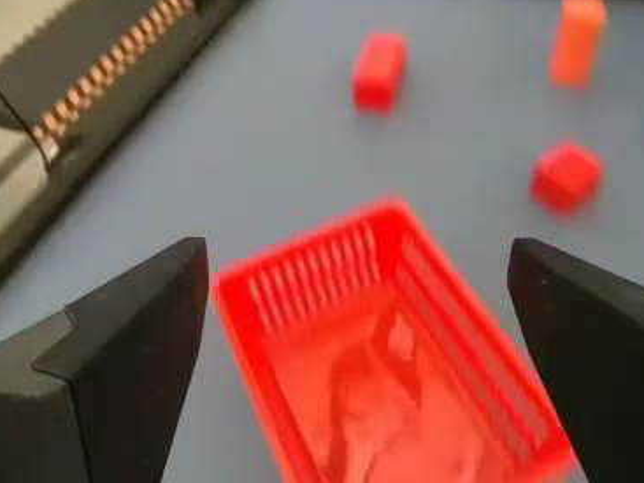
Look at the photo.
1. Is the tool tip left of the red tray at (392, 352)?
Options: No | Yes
Yes
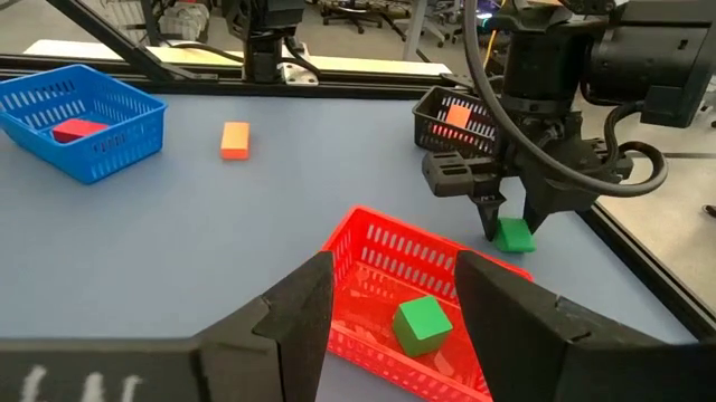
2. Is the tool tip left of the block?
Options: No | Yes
Yes
